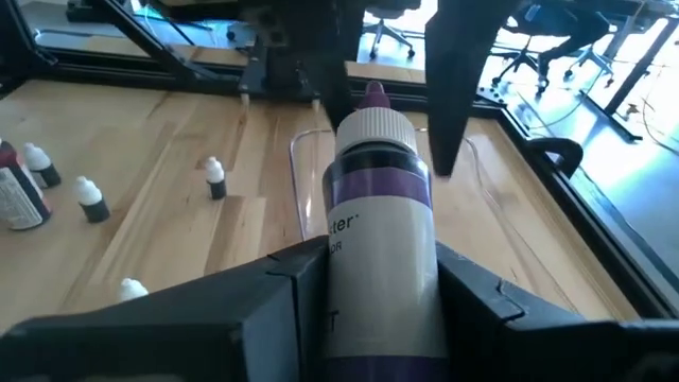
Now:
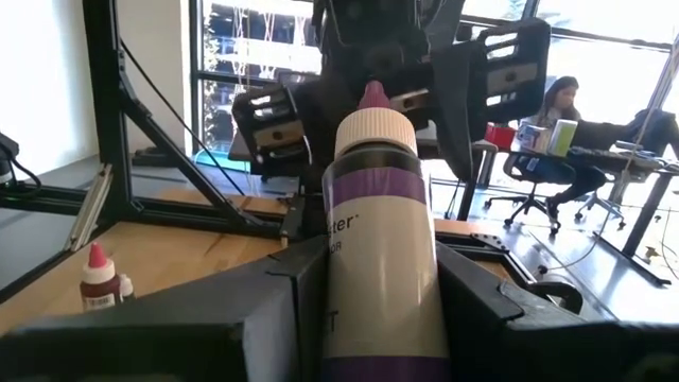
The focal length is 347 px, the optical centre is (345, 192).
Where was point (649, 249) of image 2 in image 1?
[631, 107]
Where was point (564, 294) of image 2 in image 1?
[563, 150]
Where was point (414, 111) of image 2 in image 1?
out of view
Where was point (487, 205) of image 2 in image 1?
hidden
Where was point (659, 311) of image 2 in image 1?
[625, 165]
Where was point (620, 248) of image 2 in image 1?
[602, 106]
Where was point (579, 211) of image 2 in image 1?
[570, 68]
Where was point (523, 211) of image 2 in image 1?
[513, 69]
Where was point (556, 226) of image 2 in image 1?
[544, 84]
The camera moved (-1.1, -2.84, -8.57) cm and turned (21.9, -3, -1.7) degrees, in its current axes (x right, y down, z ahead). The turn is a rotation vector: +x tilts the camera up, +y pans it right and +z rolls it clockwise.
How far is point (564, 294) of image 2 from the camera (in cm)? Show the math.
In image 1: (563, 150)
Lens distortion: small
With the camera's turn undone = (563, 150) rotated by (-21.9, 3, 1.7) degrees = (596, 293)
Shift in x = 596 - 564 = 32 px
Pixels from centre = 596 - 345 = 251 px
Depth = (focal length * move right - pixels from centre * move ahead) / shift = (347 * (-1.1) - 251 * (-8.57)) / 32 = (-381.7 - (-2151.07)) / 32 = 1769.37 / 32 = 55.3 cm
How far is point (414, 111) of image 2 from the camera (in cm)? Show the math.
In image 1: out of view, so can't triangulate
Depth by eye ~ 21.5 cm
